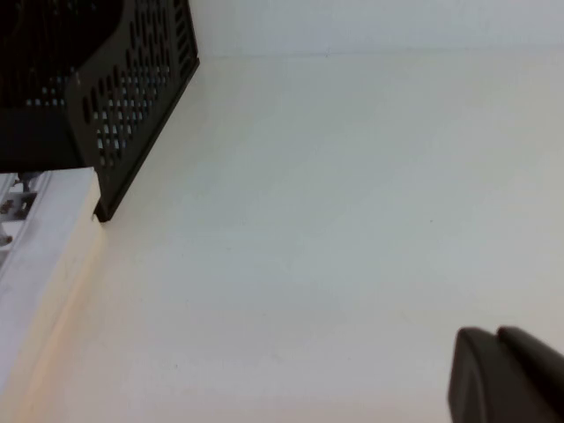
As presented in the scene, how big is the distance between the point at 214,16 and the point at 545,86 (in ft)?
1.083

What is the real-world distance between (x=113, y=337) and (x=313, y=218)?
0.152 meters

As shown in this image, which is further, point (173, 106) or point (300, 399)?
point (173, 106)

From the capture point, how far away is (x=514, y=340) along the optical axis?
0.107 meters

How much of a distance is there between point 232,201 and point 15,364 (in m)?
0.179

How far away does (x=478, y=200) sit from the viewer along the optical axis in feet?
1.245

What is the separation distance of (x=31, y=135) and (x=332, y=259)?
0.208 m

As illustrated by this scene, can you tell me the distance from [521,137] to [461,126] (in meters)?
0.047

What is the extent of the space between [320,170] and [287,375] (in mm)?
179

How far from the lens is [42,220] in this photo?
0.325 m

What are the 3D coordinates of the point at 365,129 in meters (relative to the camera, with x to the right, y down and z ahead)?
(0.072, -0.078, 0.451)

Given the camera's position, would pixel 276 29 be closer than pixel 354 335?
No

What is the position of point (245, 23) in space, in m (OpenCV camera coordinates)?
(-0.036, -0.209, 0.564)

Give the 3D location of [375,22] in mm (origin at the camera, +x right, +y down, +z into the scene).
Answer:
(98, -205, 552)

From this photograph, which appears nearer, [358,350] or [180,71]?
[358,350]

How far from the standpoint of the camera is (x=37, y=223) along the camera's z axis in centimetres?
32.4

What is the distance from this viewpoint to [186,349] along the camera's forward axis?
0.984 ft

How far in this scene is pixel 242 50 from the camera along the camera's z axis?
1.910ft

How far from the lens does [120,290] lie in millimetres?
334

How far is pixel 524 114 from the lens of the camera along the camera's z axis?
457mm

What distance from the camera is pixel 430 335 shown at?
30.0 centimetres
